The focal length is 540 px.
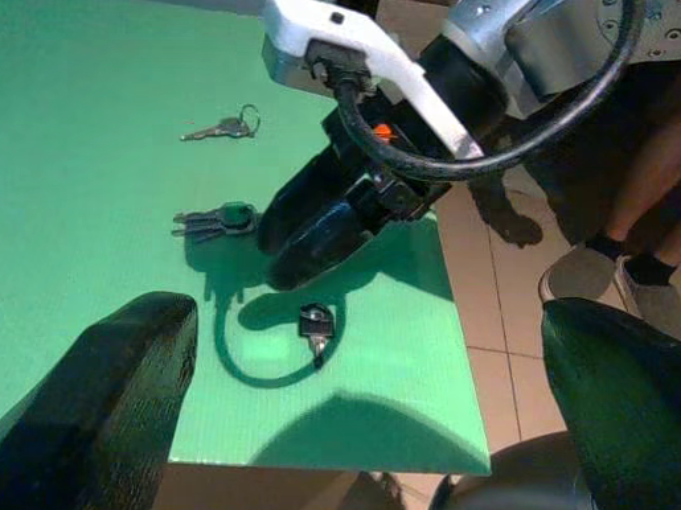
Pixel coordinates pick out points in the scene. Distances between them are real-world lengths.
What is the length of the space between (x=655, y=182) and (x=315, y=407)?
43.61 inches

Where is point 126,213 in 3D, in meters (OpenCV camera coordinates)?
(-0.135, -0.026, 0.333)

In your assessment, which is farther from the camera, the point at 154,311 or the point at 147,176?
the point at 147,176

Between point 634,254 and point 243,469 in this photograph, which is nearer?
point 243,469

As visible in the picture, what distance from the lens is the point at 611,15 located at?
0.663ft

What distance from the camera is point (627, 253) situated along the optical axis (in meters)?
1.279

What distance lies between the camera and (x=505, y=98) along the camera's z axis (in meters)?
0.236

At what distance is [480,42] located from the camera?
0.730 feet

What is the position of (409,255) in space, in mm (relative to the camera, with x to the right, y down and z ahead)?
(47, 2, 367)

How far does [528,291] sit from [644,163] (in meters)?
0.372

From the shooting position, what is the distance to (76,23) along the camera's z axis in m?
0.471

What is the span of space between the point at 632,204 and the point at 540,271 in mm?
264

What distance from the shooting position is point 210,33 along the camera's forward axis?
0.506 m

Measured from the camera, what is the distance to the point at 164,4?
1.731ft

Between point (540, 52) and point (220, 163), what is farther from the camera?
point (220, 163)

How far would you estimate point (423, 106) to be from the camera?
0.700ft

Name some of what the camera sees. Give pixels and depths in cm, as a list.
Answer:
- single key (221, 126): 41.2 cm

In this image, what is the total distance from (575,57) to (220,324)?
215 mm
